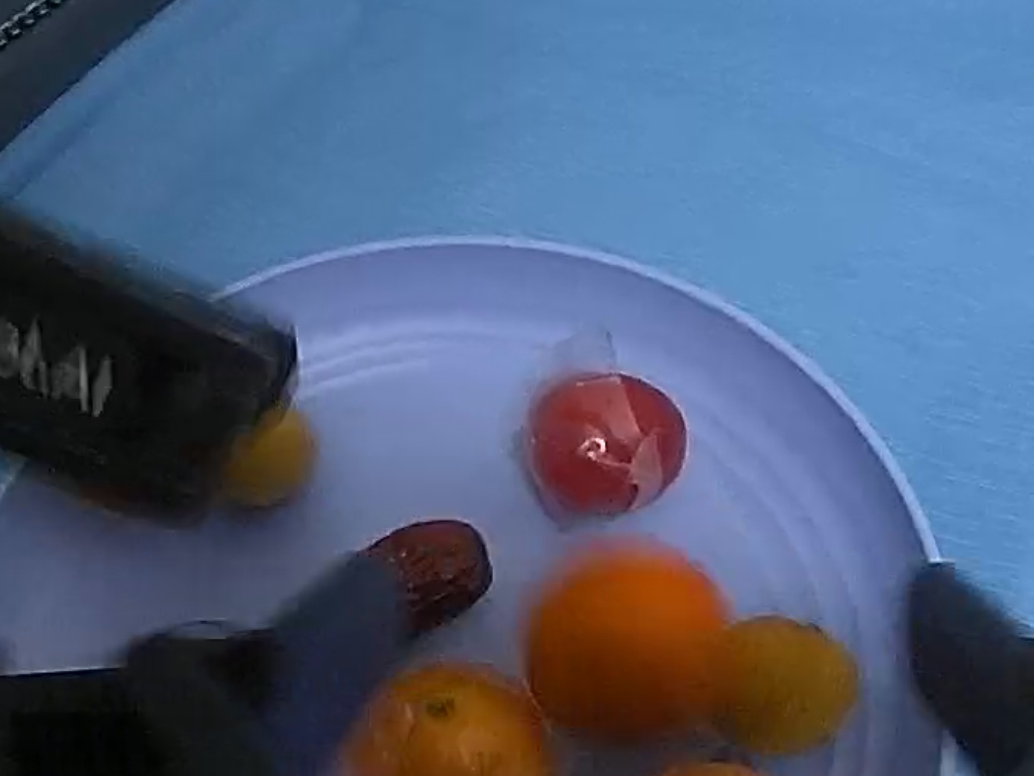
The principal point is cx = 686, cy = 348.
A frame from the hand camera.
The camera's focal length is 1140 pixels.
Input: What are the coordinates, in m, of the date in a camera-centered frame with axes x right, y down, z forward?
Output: [-0.043, 0.050, 0.218]
